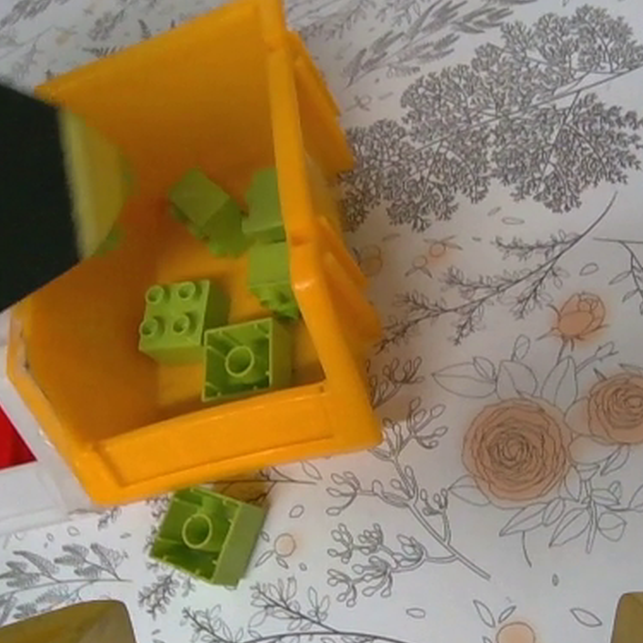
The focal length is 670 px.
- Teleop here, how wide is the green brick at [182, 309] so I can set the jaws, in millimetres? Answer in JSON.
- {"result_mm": 35}
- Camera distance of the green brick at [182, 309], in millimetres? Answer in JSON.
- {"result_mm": 292}
